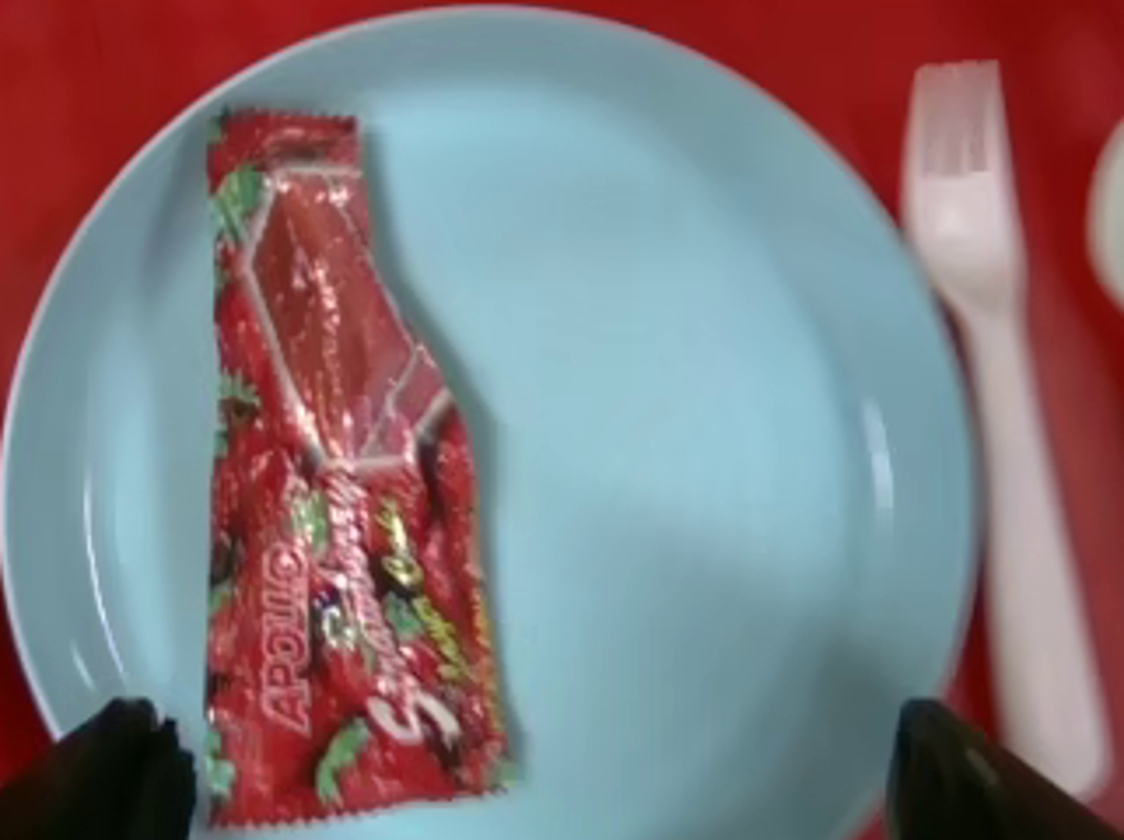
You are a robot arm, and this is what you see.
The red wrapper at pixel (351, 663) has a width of 4.8 centimeters.
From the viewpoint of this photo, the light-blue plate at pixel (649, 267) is 24.1 centimeters away.
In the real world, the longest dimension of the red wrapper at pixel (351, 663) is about 13.0 centimeters.
